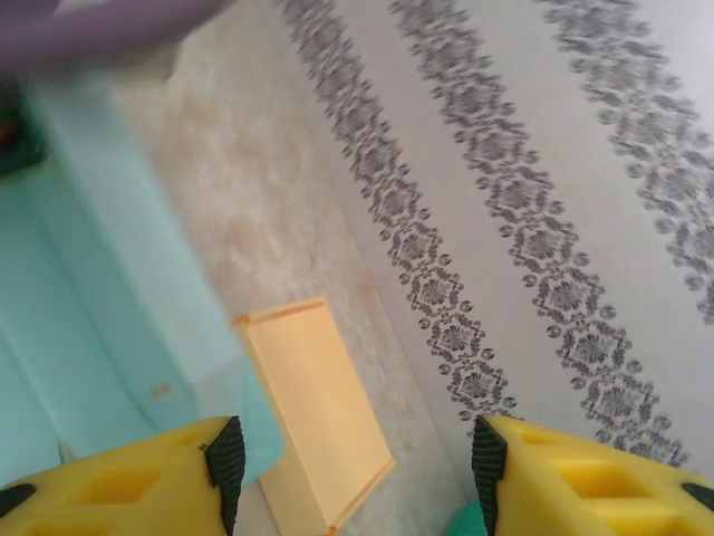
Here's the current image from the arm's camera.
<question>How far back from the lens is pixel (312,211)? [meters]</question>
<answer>0.512 m</answer>
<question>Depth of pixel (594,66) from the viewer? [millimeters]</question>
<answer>433 mm</answer>
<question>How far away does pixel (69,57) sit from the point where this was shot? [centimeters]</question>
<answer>14.6 cm</answer>
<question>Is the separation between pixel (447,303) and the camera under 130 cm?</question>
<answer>yep</answer>
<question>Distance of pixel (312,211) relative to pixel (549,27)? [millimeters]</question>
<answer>316 mm</answer>
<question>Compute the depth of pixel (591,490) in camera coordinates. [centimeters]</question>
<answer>7.1 cm</answer>
